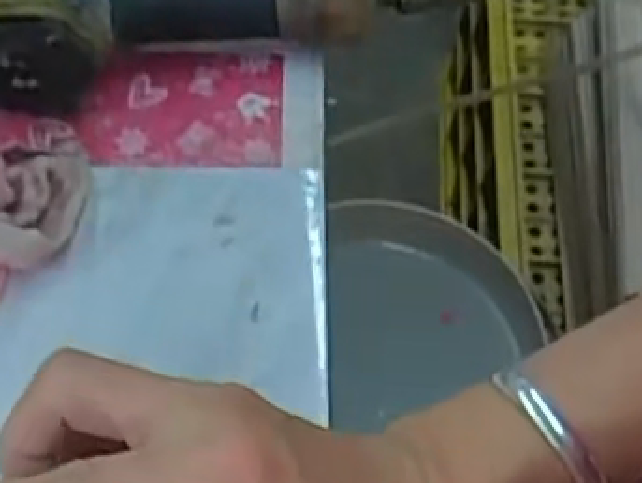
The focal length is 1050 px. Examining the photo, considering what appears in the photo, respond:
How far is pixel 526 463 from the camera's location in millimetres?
326

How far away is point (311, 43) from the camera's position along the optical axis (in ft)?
1.742

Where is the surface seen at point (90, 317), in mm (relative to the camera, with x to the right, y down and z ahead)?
(-99, 33, 449)

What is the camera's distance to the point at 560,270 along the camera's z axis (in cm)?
92.0

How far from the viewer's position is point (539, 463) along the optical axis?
32.7 cm

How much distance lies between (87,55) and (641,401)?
0.293m

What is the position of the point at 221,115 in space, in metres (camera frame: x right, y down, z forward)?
(-0.049, -0.062, 0.520)

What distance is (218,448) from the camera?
0.287 meters

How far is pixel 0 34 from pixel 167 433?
25.0 centimetres

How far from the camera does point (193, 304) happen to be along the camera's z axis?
1.501 ft

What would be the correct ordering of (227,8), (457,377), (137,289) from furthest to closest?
(457,377), (227,8), (137,289)

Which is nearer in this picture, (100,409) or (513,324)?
(100,409)

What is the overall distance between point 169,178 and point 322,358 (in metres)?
0.116

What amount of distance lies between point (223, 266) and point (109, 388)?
17.3cm

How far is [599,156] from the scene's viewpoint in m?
0.818

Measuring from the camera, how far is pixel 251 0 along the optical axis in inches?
20.05

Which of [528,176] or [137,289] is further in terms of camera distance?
[528,176]

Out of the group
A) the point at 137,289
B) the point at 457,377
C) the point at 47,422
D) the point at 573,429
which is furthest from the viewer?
the point at 457,377

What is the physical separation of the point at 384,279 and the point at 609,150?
20.1 cm

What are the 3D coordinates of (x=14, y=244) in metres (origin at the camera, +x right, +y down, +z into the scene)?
(-0.133, 0.001, 0.451)

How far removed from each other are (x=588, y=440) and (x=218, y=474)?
123mm

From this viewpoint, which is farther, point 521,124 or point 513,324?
point 521,124

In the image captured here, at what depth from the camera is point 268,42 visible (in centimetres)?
52.9
